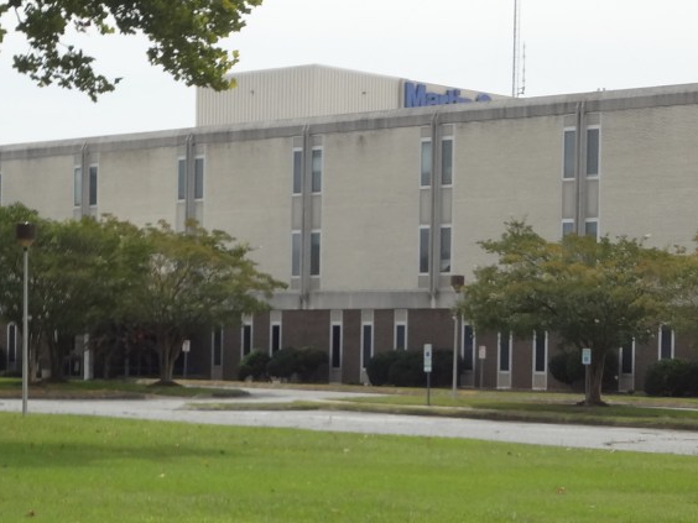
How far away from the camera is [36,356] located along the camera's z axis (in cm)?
7206

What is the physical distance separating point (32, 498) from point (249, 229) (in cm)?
6265

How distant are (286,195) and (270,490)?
60.0m

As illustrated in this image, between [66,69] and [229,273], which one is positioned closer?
[66,69]

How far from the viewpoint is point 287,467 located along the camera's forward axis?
21.5m

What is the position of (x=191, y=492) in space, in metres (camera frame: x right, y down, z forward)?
(-1.65, 2.42, 17.80)

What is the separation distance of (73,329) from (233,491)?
45.9 meters

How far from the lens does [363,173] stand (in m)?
75.8

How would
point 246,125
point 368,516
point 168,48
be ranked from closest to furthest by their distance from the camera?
point 368,516
point 168,48
point 246,125

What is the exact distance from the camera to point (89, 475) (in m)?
19.5

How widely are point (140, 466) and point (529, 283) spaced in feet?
107

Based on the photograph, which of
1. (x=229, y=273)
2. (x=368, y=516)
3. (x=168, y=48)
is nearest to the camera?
(x=368, y=516)

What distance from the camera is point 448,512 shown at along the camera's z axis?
55.3ft

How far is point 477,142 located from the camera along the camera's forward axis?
72.3 m

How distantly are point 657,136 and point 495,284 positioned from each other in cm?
1658

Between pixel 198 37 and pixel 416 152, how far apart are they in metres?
47.1

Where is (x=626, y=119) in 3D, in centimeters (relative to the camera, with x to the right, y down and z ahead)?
(1096, -560, 6826)

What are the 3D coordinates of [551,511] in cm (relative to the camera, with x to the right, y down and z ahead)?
(207, 256, 1747)

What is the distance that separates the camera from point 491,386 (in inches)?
2826

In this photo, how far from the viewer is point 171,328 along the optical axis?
6514cm

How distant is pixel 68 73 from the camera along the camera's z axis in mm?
28409

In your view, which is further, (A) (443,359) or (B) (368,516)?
(A) (443,359)

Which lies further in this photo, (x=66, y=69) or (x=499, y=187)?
(x=499, y=187)
